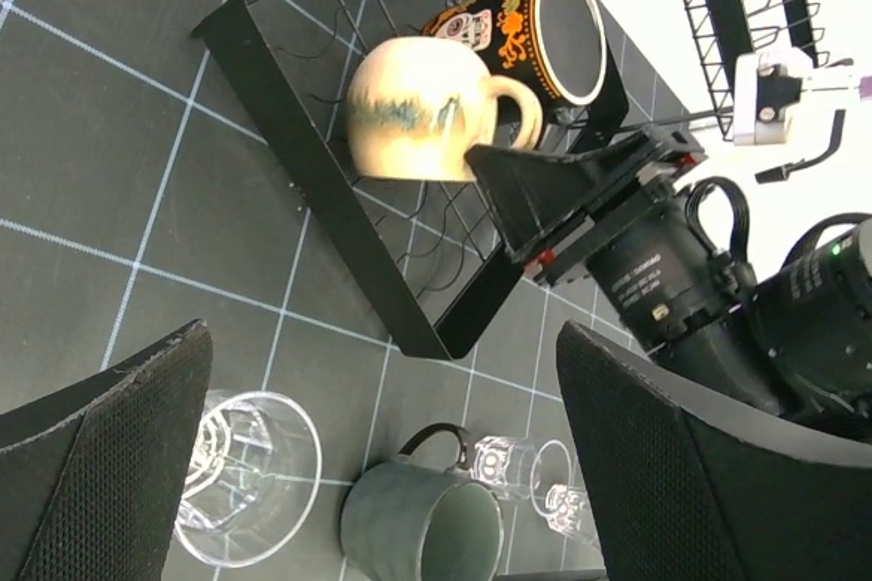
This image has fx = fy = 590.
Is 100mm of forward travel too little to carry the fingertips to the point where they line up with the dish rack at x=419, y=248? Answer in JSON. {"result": true}
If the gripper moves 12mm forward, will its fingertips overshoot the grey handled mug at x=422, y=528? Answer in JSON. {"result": false}
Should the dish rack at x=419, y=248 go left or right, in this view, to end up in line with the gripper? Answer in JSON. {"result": "left"}
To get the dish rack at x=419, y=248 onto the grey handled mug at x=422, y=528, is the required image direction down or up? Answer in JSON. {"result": "down"}
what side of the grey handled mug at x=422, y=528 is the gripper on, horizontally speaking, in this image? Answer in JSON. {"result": "left"}
